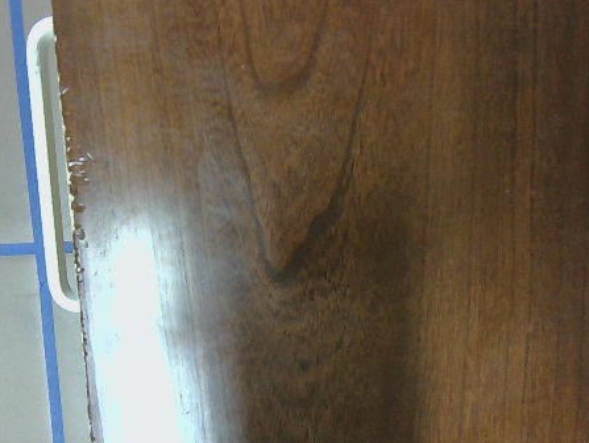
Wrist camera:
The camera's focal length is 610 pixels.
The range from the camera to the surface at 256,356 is 12 inches.
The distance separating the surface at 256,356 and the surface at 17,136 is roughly 12 inches.
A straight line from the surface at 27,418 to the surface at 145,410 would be 11 inches long.
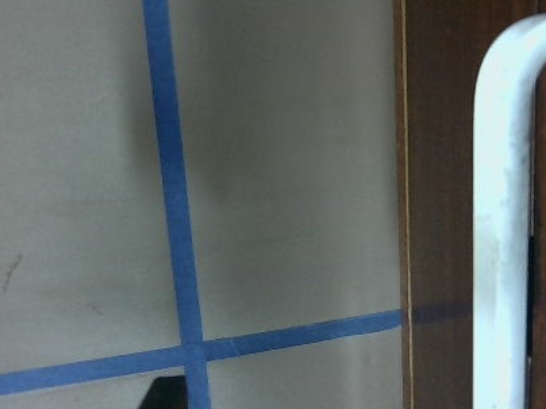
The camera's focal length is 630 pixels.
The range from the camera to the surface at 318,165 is 11 inches.
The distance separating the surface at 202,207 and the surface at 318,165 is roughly 2 inches.
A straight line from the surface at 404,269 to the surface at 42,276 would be 6 inches long.
